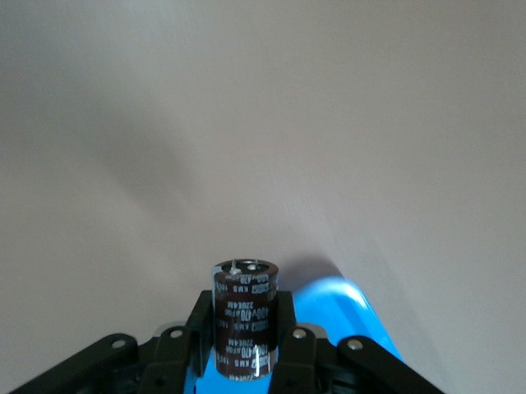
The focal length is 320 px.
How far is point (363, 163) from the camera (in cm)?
28.9
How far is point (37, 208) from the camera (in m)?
0.247
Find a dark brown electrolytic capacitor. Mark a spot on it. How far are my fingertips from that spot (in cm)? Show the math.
Where the fingertips would meet: pixel (245, 320), depth ≈ 16.4 cm
Dark brown electrolytic capacitor: pixel (244, 319), depth ≈ 12.9 cm
Ahead = object depth − fingertip depth = 12.9 − 16.4 = -3.5 cm
Right of the fingertips ≈ 0.2 cm
Down from the fingertips ≈ -1.4 cm
Distance = √(ahead² + right² + down²) = √((-3.5)² + 0.2² + (-1.4)²) = 3.8 cm
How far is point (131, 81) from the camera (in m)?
0.240
